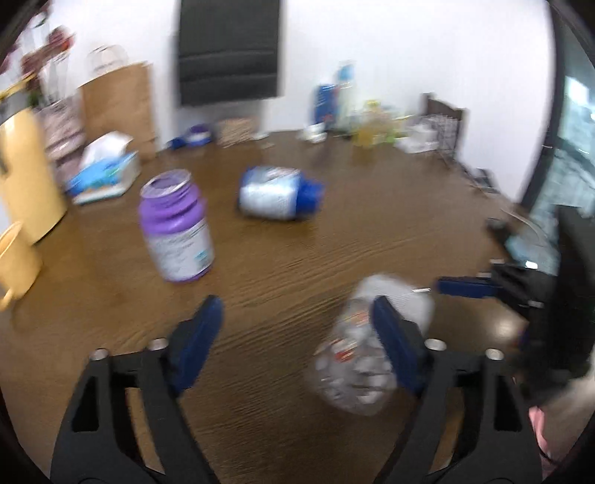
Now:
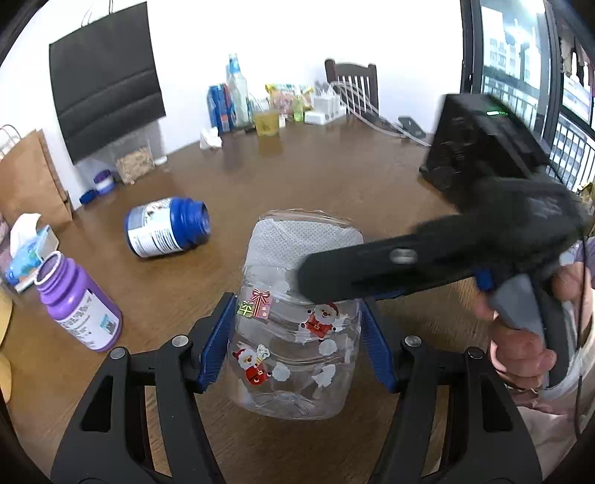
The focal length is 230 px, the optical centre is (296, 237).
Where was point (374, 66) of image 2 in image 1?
[468, 111]
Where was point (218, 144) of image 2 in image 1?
[318, 140]
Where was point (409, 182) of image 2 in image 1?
[475, 229]
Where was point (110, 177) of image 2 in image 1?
[208, 133]
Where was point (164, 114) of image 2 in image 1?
[274, 95]
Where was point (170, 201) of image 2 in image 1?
[291, 175]
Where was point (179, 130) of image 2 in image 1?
[281, 115]
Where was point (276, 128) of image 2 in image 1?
[372, 143]
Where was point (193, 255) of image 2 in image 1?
[292, 229]
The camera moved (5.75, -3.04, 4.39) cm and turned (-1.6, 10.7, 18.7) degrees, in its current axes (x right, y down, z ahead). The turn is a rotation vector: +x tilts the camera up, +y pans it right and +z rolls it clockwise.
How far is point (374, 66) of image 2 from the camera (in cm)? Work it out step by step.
Same point in image 1: (468, 111)
Lens distortion: too large to triangulate
Depth ≈ 93.7 cm
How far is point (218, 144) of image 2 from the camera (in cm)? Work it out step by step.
Same point in image 1: (318, 140)
Lens distortion: too large to triangulate
Depth ≈ 53.4 cm
